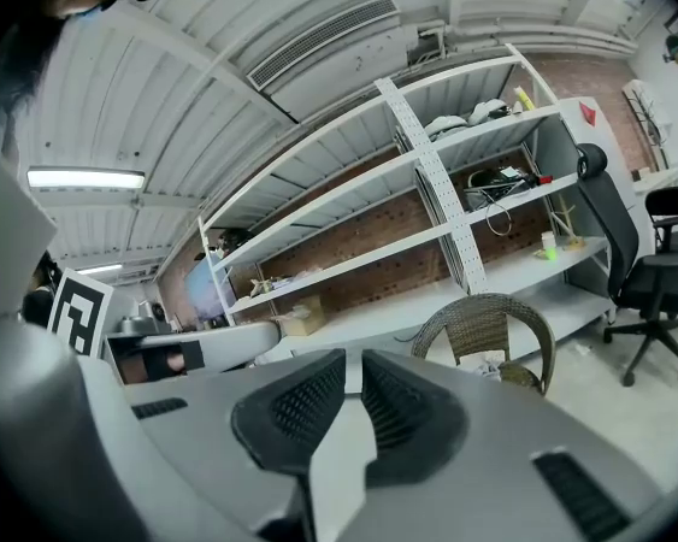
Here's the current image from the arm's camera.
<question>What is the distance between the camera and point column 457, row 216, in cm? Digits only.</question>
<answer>77</answer>
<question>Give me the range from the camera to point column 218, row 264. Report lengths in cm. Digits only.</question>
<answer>152</answer>
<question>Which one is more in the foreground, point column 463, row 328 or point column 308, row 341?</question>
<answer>point column 463, row 328</answer>
